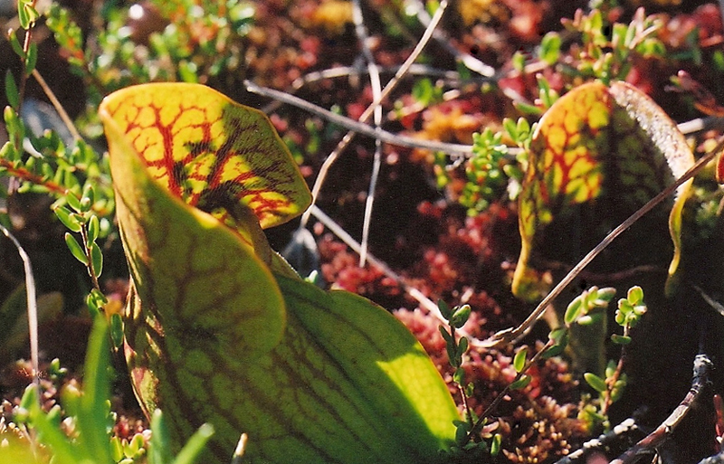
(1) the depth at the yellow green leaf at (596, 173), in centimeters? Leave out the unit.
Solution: 30.3
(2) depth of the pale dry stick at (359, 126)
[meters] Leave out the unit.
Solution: 0.334
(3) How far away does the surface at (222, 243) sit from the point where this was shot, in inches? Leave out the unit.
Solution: 9.0
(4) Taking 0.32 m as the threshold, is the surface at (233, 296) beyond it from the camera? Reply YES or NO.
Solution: NO
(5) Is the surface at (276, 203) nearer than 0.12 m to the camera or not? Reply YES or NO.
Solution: NO
